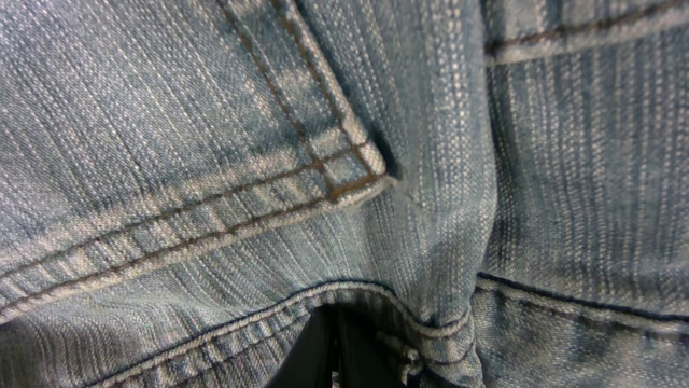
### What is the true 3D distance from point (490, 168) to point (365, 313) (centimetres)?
4.9 cm

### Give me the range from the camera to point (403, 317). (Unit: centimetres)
9.0 cm

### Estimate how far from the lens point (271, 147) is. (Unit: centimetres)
8.4 cm

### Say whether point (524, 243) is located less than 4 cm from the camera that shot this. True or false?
false

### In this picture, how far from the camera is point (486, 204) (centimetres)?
8.1 cm

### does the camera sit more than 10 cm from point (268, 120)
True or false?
false

